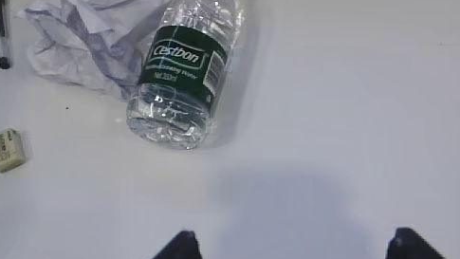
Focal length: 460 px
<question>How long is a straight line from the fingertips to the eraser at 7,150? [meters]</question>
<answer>~0.361 meters</answer>
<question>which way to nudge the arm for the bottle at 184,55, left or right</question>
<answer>Left</answer>
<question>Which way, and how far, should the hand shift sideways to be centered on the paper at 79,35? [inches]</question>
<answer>Left: 5.8 inches</answer>
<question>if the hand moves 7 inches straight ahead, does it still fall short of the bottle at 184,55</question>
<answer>Yes</answer>
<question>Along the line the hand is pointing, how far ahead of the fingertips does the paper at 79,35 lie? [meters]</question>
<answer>~0.248 meters</answer>
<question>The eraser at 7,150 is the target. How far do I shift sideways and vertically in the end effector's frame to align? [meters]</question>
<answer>Left: 0.231 meters; down: 0.093 meters</answer>
